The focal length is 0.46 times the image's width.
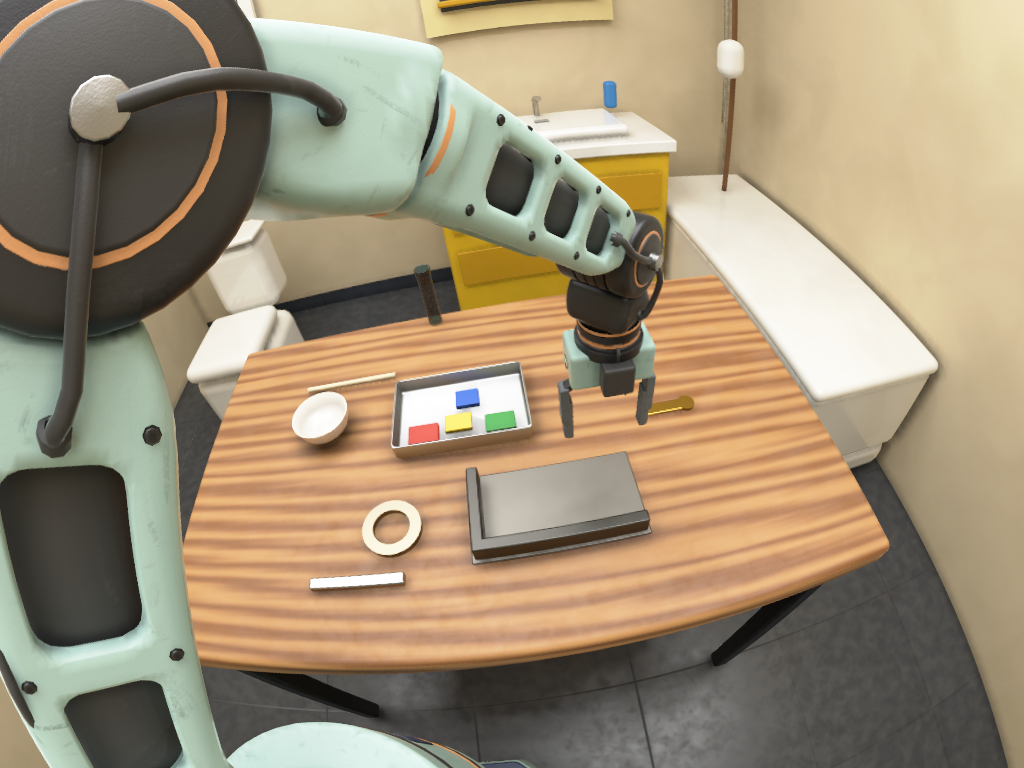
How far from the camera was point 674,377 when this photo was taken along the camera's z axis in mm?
782

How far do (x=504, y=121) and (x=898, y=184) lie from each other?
1.64 meters

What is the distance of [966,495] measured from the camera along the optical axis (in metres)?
0.98

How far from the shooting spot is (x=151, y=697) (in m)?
0.12

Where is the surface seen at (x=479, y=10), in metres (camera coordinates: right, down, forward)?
(-0.140, -1.613, 1.610)

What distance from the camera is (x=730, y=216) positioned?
1.77m

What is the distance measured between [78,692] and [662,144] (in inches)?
78.59

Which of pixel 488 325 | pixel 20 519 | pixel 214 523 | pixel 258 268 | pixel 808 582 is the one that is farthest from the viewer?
pixel 258 268

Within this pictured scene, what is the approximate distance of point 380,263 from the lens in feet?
8.23

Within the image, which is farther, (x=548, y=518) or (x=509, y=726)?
(x=509, y=726)

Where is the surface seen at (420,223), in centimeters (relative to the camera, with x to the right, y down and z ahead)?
(-48.1, -84.4, 237.4)

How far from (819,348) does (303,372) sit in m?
1.34

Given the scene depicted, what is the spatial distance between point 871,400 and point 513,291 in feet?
4.89

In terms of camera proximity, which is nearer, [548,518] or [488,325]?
[548,518]

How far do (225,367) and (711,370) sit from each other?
1.70 metres

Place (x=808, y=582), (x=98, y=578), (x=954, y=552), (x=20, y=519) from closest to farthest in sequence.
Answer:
(x=20, y=519)
(x=98, y=578)
(x=808, y=582)
(x=954, y=552)

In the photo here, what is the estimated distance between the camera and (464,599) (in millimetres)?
555

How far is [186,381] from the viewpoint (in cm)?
230.0

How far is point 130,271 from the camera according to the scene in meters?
0.09

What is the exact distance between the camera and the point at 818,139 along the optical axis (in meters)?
1.43

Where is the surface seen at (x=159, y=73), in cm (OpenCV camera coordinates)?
(-8.3, -7.3, 7.3)

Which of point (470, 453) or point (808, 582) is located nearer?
point (808, 582)

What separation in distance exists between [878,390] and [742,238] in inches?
31.62
